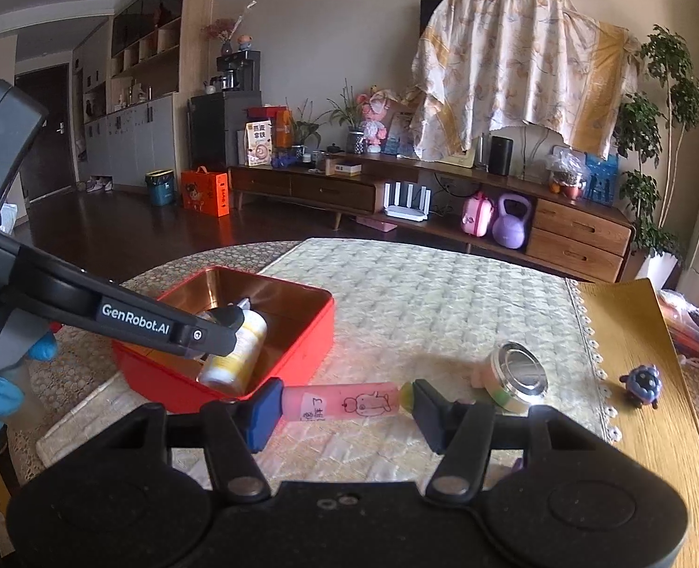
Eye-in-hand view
I'd like to know the distance between the pink tube at (x=343, y=402) and the round metal tin at (x=520, y=374). (Unit: cm) 25.4
How far off is the round metal tin at (x=520, y=374) from whoever took this picture? (Unit: cm) 31.3
In terms of distance from the camera, by what margin does the point at (x=400, y=356) exceed the pink tube at (x=343, y=402)? (Unit: cm) 25.4
Need to know if the point at (x=335, y=463) is further from the camera than the point at (x=360, y=30). Return a boolean. False
What's the as-the-crow-flies distance from the point at (x=335, y=463) to the point at (x=400, y=356)? (Unit: cm) 15.9
